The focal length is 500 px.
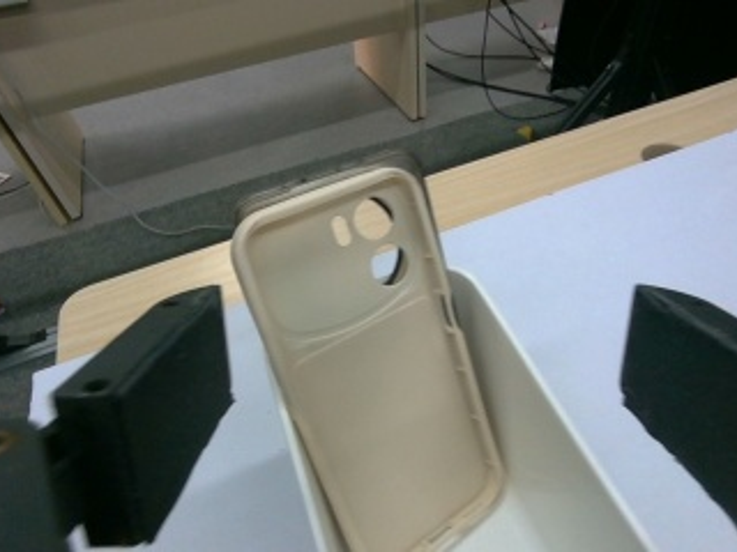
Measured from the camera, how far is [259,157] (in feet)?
5.824

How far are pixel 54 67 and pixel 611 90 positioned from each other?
5.020ft

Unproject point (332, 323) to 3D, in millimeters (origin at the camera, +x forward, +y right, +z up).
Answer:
(207, -14, -19)

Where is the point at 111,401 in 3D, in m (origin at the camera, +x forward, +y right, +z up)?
(0.063, -0.032, -0.016)

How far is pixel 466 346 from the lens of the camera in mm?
241

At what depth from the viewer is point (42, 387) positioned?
32.5cm

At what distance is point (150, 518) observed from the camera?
0.069m

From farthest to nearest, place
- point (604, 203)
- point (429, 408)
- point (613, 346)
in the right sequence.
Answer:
point (604, 203), point (613, 346), point (429, 408)

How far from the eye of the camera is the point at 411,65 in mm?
1684

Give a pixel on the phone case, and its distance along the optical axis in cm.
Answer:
[376,371], 21.5 cm

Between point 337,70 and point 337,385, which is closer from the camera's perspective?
point 337,385

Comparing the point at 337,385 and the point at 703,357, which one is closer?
the point at 703,357

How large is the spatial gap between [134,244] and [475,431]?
4.883 ft

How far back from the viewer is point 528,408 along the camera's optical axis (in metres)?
0.197

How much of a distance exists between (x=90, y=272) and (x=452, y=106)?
134.7 centimetres

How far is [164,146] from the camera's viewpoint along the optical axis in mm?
1890

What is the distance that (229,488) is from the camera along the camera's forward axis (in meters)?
0.266

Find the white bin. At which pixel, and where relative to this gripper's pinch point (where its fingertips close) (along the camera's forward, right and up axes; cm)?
(544, 461), offset (8.3, 5.7, -6.6)

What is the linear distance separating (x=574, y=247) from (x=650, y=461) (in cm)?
16.3
